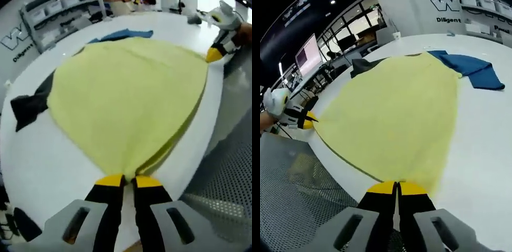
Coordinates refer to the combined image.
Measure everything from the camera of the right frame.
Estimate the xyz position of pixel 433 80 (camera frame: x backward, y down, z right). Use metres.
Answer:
(-0.216, -0.103, 0.104)

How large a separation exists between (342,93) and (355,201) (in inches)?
13.51

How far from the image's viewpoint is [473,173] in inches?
3.64

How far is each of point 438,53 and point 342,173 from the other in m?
0.424

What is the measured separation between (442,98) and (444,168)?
12.2 cm

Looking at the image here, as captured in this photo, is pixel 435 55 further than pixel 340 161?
Yes

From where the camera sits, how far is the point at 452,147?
0.123 metres

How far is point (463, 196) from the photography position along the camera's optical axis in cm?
8.2

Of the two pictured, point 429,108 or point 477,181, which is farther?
point 429,108

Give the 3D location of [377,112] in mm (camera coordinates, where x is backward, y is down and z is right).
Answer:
(-218, -26, -17)

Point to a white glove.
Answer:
(275, 101)

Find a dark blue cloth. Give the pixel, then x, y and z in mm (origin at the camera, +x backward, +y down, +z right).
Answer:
(474,68), at (-195, -159, 230)

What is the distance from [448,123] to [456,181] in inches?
3.25

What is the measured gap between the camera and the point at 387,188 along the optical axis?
90 millimetres

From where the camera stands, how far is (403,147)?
0.151 metres

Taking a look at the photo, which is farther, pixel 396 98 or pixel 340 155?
pixel 396 98

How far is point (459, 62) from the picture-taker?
0.222m

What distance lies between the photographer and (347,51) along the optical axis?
1981 millimetres

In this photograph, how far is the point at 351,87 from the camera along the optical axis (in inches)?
14.11
